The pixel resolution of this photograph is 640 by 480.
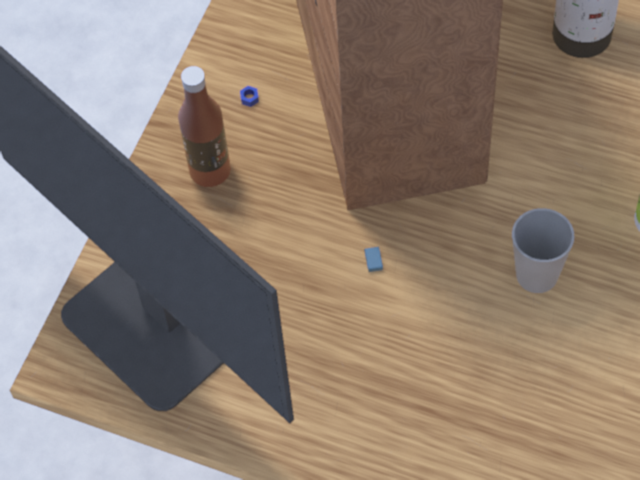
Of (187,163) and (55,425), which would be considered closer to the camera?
(187,163)

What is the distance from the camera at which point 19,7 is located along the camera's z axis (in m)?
3.710

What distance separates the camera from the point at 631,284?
2295mm

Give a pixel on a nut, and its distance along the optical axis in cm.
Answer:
(249, 100), 245.3 cm

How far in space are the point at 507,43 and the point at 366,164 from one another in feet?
1.194

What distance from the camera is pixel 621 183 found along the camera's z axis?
2374 millimetres

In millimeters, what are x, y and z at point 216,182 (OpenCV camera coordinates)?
(-146, -81, 2392)

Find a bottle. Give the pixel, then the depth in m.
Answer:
[203, 132], 2.278 m

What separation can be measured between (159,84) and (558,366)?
1.585 metres

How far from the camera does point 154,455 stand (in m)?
3.176

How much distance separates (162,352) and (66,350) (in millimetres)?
132

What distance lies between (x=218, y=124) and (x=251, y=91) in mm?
195

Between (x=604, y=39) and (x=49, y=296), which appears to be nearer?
(x=604, y=39)

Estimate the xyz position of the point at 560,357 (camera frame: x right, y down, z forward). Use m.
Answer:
(0.319, 0.156, 2.246)

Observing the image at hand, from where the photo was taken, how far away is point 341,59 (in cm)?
205.7

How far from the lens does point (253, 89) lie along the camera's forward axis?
2462 mm

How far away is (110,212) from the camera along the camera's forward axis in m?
2.051

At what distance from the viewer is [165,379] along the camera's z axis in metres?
2.243

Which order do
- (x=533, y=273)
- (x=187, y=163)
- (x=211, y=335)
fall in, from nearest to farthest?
(x=211, y=335)
(x=533, y=273)
(x=187, y=163)
